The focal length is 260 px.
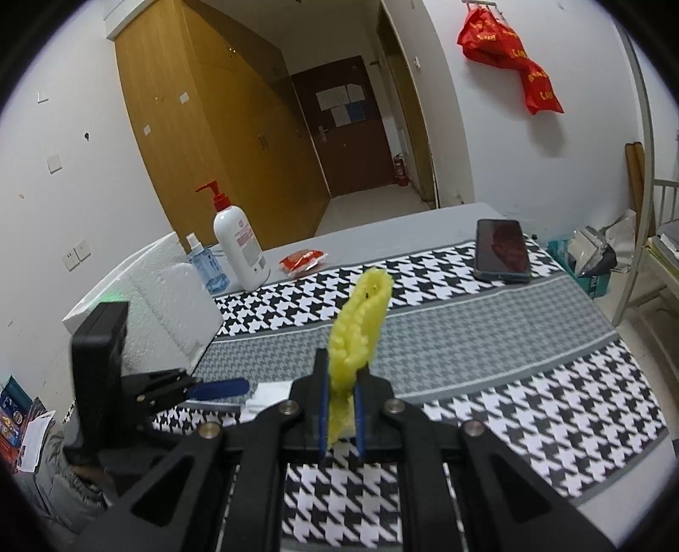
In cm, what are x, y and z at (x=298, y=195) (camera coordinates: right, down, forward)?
(-41.0, -92.0, 241.2)

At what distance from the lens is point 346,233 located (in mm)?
509

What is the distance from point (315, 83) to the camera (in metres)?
2.766

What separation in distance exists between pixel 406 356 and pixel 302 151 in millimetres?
3076

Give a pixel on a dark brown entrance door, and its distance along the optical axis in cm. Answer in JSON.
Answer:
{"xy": [348, 132], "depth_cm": 317.4}

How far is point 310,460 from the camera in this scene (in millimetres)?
64

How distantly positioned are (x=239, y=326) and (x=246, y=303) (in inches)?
2.28

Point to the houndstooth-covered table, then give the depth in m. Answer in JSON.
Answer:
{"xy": [531, 399], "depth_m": 0.150}

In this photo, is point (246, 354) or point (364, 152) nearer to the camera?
point (246, 354)

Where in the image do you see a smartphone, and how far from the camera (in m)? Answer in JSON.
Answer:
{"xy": [503, 251], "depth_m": 0.295}

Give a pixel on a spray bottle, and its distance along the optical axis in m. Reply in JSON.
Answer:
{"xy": [206, 263], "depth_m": 0.450}

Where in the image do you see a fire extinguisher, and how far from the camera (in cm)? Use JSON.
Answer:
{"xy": [401, 170], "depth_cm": 324.2}

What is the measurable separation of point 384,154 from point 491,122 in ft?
8.804

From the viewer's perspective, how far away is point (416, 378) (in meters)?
0.209

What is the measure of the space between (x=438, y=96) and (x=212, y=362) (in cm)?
156.5

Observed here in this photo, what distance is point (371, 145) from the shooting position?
10.675 ft

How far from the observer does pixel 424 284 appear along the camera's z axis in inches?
12.26

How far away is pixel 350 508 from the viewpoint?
132 millimetres

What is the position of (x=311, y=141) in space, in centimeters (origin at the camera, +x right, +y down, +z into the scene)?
(-40.1, -208.2, 324.3)

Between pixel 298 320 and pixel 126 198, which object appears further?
pixel 126 198

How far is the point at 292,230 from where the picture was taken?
2.115 meters

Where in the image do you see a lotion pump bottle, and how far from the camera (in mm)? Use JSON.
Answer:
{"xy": [240, 242], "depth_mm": 392}

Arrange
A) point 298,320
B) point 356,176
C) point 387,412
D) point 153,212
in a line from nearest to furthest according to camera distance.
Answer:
1. point 387,412
2. point 298,320
3. point 153,212
4. point 356,176
